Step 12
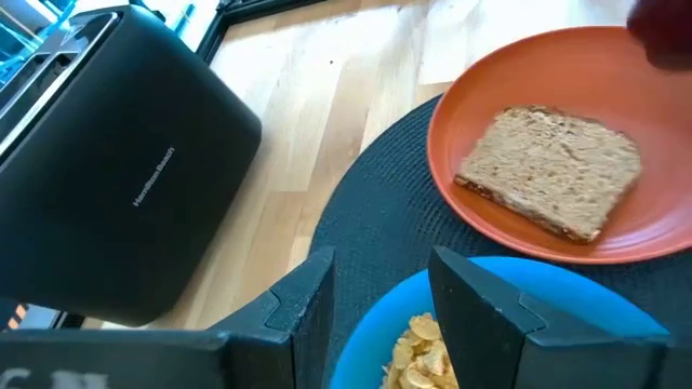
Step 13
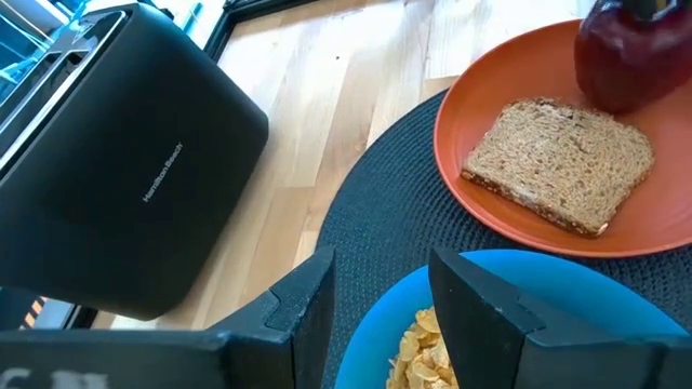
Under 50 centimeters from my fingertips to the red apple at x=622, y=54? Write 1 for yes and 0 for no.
1

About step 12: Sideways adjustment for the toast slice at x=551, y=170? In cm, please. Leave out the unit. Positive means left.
-13.2

